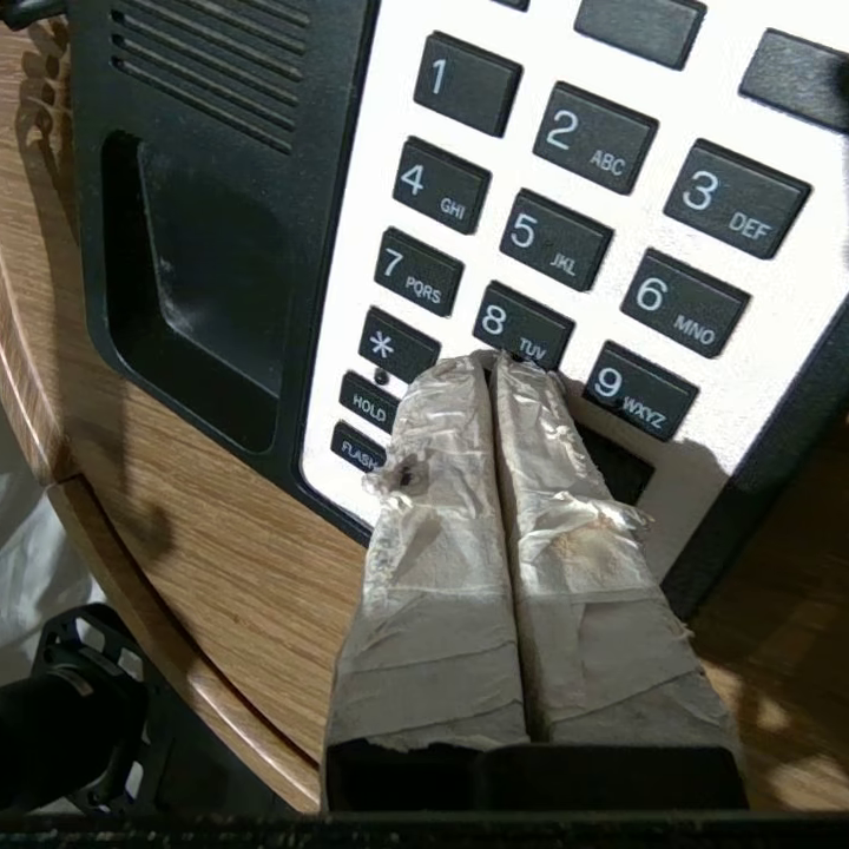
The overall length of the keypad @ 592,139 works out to 1.4 centimeters.
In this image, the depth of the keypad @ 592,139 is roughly 9.6 centimeters.
